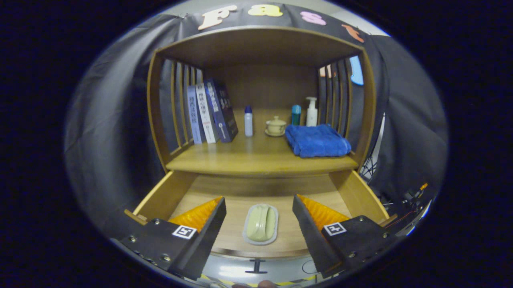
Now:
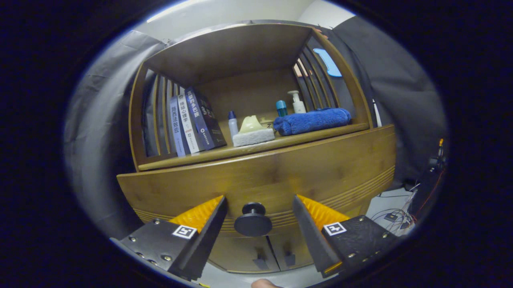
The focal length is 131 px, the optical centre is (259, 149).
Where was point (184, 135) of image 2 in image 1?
[202, 126]
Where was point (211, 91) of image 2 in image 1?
[229, 76]
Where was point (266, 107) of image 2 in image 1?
[283, 103]
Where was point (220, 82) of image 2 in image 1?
[241, 68]
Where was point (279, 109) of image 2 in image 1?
[294, 114]
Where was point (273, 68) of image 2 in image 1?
[300, 64]
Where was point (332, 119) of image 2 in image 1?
[334, 153]
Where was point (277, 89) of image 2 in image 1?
[298, 86]
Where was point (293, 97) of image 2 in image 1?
[310, 103]
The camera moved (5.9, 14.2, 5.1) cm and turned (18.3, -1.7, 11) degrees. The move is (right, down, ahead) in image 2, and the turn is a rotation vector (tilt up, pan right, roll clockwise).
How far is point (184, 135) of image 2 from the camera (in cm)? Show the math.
In image 1: (202, 126)
Lens distortion: too large to triangulate
Depth by eye ≈ 39.7 cm
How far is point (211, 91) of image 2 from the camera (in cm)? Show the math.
In image 1: (229, 76)
Lens distortion: too large to triangulate
Depth by eye ≈ 53.6 cm
